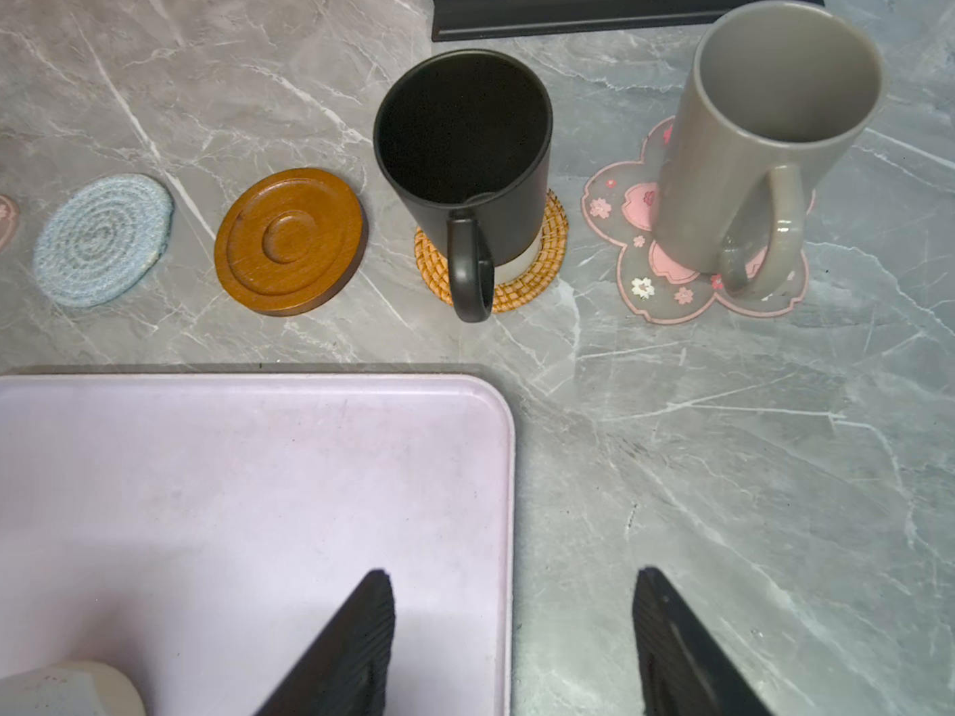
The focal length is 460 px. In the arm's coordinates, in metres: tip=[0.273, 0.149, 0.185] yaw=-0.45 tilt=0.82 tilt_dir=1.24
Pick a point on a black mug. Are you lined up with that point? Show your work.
Black mug: at (467, 117)
Spot straight below the gripper: (545, 538)
Error right in the image ≈ -0.035 m
Error up in the image ≈ 0.213 m
Image right, in the arm's axes = (cos(yaw), sin(yaw)) = (cos(-0.45), sin(-0.45)) = (0.900, -0.435)
Image up, in the arm's axes = (-sin(yaw), cos(yaw)) = (0.435, 0.900)
Move = error right × image right + error up × image up = -0.035 × (0.900, -0.435) + 0.213 × (0.435, 0.900) = (0.061, 0.207) m
Target = tip + move = (0.273, 0.149) + (0.061, 0.207) = (0.334, 0.356) m
Length of the move = √(0.061² + 0.207²) = 0.216 m
Lined up (within 0.02 m)? 0.216 ≥ 0.02, so no
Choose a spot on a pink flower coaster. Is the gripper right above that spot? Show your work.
Pink flower coaster: at (665, 289)
Spot straight below the gripper: (545, 538)
Error right in the image ≈ 0.082 m
Error up in the image ≈ 0.140 m
Image right, in the arm's axes = (cos(yaw), sin(yaw)) = (cos(-0.45), sin(-0.45)) = (0.900, -0.435)
Image up, in the arm's axes = (-sin(yaw), cos(yaw)) = (0.435, 0.900)
Move = error right × image right + error up × image up = 0.082 × (0.900, -0.435) + 0.140 × (0.435, 0.900) = (0.135, 0.090) m
Target = tip + move = (0.273, 0.149) + (0.135, 0.090) = (0.408, 0.239) m
Length of the move = √(0.135² + 0.090²) = 0.162 m
Lined up (within 0.02 m)? 0.162 ≥ 0.02, so no
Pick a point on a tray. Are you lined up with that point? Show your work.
Tray: at (151, 523)
Spot straight below the gripper: (545, 538)
Error right in the image ≈ -0.241 m
Error up in the image ≈ 0.008 m
Image right, in the arm's axes = (cos(yaw), sin(yaw)) = (cos(-0.45), sin(-0.45)) = (0.900, -0.435)
Image up, in the arm's axes = (-sin(yaw), cos(yaw)) = (0.435, 0.900)
Move = error right × image right + error up × image up = -0.241 × (0.900, -0.435) + 0.008 × (0.435, 0.900) = (-0.213, 0.112) m
Target = tip + move = (0.273, 0.149) + (-0.213, 0.112) = (0.060, 0.261) m
Length of the move = √((-0.213)² + 0.112²) = 0.241 m
Lined up (within 0.02 m)? 0.241 ≥ 0.02, so no
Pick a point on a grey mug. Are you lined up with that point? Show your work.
Grey mug: at (782, 95)
Spot straight below the gripper: (545, 538)
Error right in the image ≈ 0.137 m
Error up in the image ≈ 0.210 m
Image right, in the arm's axes = (cos(yaw), sin(yaw)) = (cos(-0.45), sin(-0.45)) = (0.900, -0.435)
Image up, in the arm's axes = (-sin(yaw), cos(yaw)) = (0.435, 0.900)
Move = error right × image right + error up × image up = 0.137 × (0.900, -0.435) + 0.210 × (0.435, 0.900) = (0.215, 0.129) m
Target = tip + move = (0.273, 0.149) + (0.215, 0.129) = (0.488, 0.278) m
Length of the move = √(0.215² + 0.129²) = 0.251 m
Lined up (within 0.02 m)? 0.251 ≥ 0.02, so no
